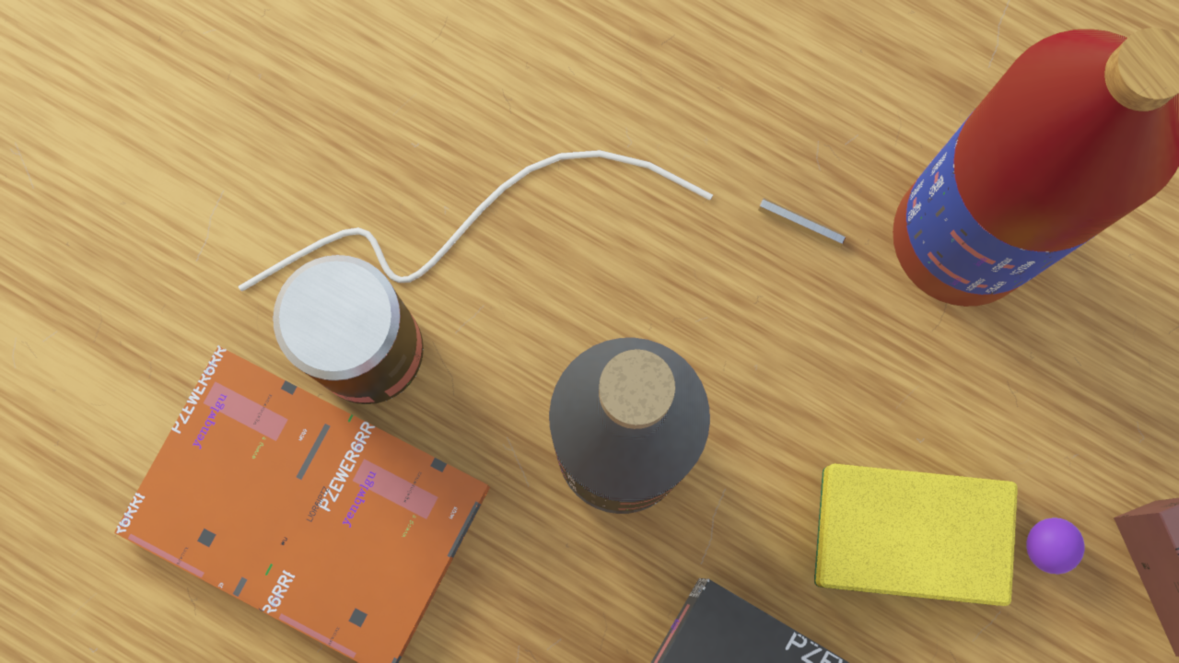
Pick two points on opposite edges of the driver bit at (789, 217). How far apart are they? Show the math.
Real span ≈ 5.4 cm
Edge pixels: (761, 204), (843, 242)
Span in the image = √((843 − 761)² + (242 − 204)²) = 90 px
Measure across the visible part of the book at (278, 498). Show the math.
Real span ≈ 17.9 cm
Edge pixels: (166, 440), (440, 582)
Span in the image = √((440 − 166)² + (582 − 440)²) = 309 px
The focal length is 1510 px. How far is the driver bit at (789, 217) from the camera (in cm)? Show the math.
Depth = focal length × real span / span in the image = 1510 × 5.4 / 90 = 90.6 cm
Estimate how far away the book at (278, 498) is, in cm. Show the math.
Depth = focal length × real span / span in the image = 1510 × 17.9 / 309 = 87.5 cm
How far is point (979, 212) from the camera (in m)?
0.744
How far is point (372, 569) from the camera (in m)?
0.860
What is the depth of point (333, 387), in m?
0.816
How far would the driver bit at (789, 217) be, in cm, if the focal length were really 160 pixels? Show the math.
Depth = focal length × real span / span in the image = 160 × 5.4 / 90 = 9.6 cm
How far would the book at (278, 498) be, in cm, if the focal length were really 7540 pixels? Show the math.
Depth = focal length × real span / span in the image = 7540 × 17.9 / 309 = 436.8 cm
